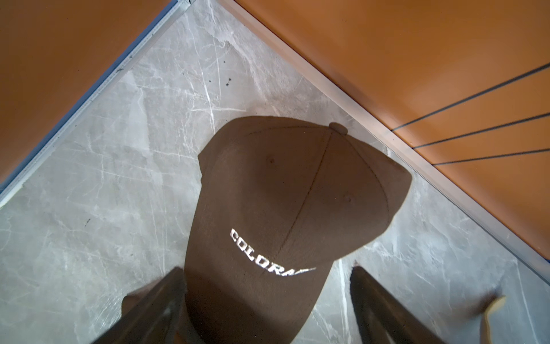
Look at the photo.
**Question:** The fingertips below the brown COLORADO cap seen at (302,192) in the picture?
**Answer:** yes

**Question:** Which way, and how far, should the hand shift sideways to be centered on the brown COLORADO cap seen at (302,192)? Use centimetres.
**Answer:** 2.2 centimetres right

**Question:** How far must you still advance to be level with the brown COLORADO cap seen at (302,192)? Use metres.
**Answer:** 0.047 metres

